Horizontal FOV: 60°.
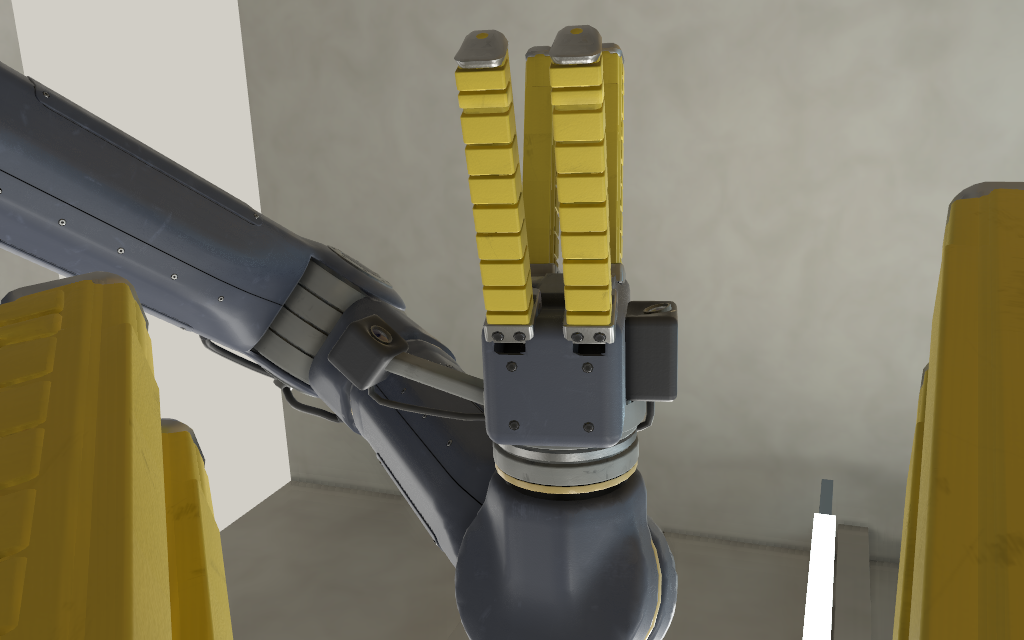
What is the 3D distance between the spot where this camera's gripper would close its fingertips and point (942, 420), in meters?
0.070

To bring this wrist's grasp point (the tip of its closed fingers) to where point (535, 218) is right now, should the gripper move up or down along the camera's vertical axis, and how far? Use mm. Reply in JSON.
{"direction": "up", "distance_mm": 49}

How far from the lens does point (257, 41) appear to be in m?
5.611

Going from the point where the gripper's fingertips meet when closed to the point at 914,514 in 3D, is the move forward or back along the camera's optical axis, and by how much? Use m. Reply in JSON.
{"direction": "back", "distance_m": 0.030}

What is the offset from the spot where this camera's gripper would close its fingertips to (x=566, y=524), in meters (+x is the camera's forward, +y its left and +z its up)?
(0.215, -0.018, -0.080)

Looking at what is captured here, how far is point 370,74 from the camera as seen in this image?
539.5cm

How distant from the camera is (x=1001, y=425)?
8.5cm

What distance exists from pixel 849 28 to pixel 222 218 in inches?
177.06

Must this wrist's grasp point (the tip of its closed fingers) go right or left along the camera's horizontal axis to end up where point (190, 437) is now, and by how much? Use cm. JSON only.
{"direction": "left", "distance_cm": 6.0}

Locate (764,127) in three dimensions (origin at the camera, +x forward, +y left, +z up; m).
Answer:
(4.678, -1.334, 1.017)

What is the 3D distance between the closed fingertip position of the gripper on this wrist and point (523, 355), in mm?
188

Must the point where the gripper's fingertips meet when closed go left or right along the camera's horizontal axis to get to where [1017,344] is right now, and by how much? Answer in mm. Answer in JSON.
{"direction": "right", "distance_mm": 50}

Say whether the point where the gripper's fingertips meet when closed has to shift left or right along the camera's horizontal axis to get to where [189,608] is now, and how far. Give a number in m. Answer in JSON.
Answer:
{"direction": "left", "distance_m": 0.048}

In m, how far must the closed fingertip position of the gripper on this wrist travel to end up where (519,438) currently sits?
0.202

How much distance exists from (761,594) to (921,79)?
2.777m

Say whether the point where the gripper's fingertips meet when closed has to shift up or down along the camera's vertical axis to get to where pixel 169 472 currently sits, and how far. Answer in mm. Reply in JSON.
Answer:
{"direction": "down", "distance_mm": 21}

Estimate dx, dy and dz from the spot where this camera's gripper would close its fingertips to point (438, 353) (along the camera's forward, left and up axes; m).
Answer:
(0.435, 0.053, -0.018)

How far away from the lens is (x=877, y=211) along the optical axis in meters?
4.588

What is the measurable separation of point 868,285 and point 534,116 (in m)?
4.684

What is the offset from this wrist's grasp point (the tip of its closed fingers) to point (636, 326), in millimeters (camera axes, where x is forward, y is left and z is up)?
(208, -46, 1)
